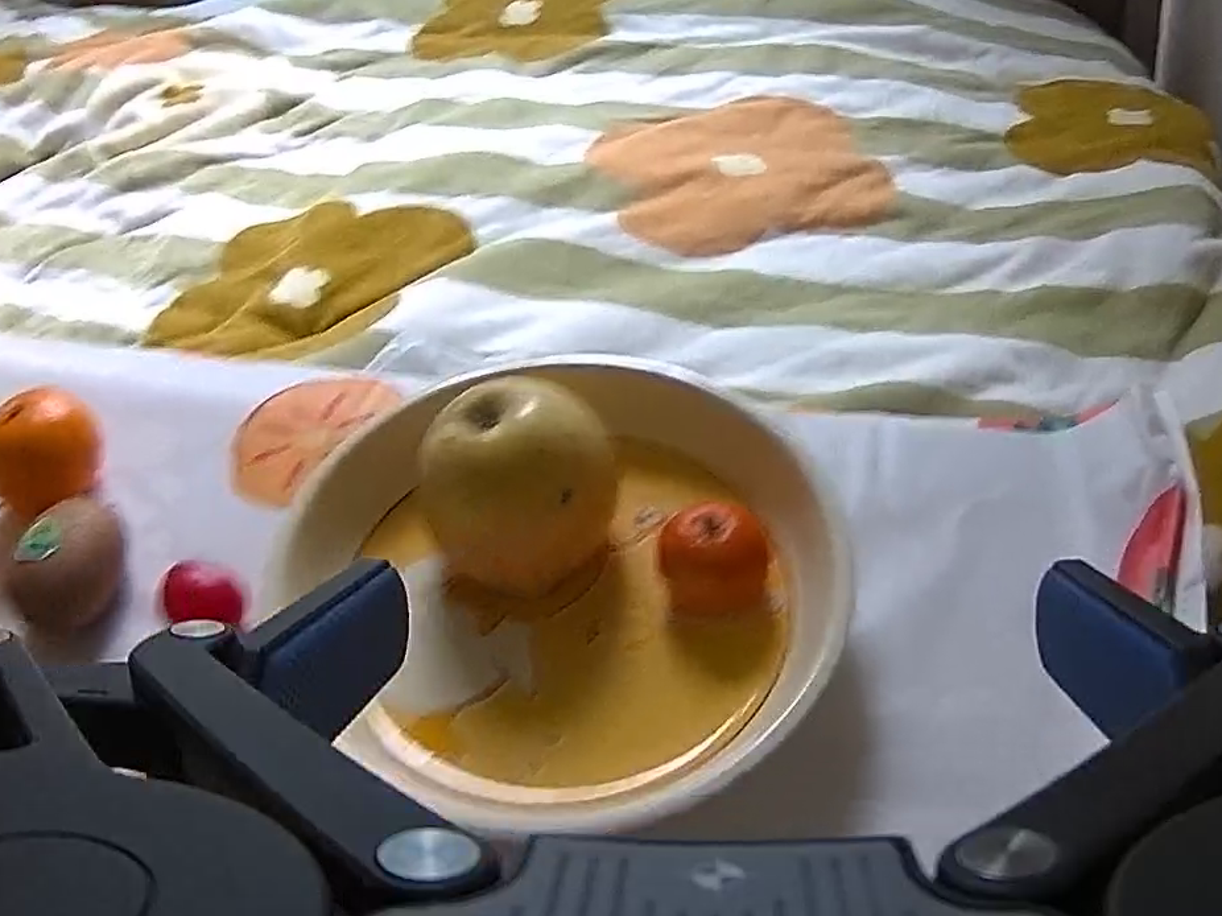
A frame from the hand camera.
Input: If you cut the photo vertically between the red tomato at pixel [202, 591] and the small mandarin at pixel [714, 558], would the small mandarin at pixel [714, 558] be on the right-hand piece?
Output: yes
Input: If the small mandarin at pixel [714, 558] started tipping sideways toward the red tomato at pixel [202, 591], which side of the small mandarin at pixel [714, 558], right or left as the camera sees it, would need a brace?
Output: left
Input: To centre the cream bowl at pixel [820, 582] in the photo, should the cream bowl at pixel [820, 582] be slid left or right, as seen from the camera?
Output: left
